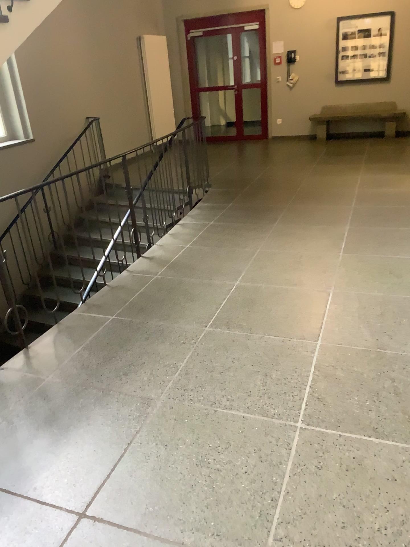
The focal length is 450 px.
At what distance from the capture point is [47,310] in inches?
117

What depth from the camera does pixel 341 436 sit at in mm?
1932

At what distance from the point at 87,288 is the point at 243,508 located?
2047mm

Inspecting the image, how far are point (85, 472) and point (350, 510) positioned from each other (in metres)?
1.05

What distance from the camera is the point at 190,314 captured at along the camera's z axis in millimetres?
3037

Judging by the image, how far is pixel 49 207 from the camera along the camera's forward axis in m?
2.98

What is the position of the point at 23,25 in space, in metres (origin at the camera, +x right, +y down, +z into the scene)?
(-1.43, -1.92, 3.60)

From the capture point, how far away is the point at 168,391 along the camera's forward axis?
2324 millimetres

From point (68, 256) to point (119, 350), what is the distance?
0.81 metres

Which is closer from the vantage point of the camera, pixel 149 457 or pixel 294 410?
pixel 149 457

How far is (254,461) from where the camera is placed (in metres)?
1.86

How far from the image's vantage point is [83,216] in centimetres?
350

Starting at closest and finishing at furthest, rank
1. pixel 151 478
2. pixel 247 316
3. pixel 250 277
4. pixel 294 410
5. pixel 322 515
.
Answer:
pixel 322 515, pixel 151 478, pixel 294 410, pixel 247 316, pixel 250 277

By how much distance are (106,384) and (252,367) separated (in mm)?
780

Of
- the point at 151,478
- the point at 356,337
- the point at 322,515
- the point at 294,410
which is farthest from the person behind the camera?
the point at 356,337

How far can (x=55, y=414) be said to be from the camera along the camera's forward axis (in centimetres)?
222

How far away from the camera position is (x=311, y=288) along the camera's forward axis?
322 centimetres

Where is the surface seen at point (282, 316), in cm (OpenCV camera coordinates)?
(50, 31, 291)

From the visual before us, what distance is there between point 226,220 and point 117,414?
9.67ft

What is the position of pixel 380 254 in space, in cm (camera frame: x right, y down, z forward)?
(142, -11, 366)

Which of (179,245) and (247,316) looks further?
(179,245)

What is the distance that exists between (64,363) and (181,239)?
2.03 m

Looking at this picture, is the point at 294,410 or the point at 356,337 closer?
the point at 294,410
